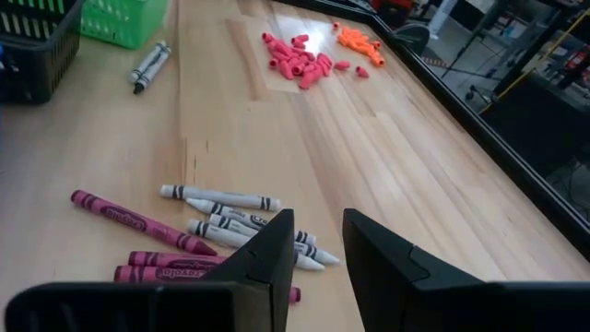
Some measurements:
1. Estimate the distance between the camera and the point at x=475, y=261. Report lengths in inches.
9.9
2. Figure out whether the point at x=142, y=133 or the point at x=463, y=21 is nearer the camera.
point at x=142, y=133
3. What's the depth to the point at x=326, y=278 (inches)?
7.7
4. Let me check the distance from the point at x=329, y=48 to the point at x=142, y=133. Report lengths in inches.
13.6
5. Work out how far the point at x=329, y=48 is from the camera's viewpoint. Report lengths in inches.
18.9
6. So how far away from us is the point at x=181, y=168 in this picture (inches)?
8.7
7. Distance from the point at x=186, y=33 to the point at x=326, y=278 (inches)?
12.9
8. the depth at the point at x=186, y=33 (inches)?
14.4
